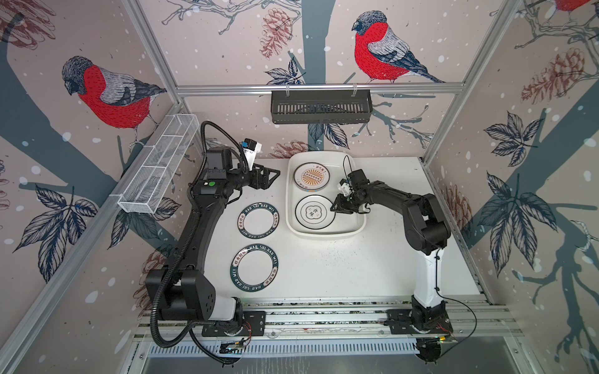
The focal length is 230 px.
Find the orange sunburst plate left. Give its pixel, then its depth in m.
(309, 176), 1.133 m
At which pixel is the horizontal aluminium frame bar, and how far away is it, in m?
(280, 87), 0.938 m
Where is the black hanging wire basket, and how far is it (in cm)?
(287, 106), 95.6 cm
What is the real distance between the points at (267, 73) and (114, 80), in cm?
50.4
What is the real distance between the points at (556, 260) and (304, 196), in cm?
82.4
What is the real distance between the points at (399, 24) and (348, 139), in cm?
52.8
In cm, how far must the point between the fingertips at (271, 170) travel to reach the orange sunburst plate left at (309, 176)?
37.4
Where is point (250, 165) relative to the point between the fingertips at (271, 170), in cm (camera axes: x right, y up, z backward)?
-5.3, 1.0, 8.4
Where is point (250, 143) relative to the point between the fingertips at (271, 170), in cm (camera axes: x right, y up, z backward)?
-4.6, 7.5, 11.0
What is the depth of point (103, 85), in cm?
64.4
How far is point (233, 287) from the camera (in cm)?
82.3
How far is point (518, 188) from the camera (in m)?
0.706
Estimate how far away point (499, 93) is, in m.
0.769
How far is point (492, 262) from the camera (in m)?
0.824
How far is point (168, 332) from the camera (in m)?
0.739
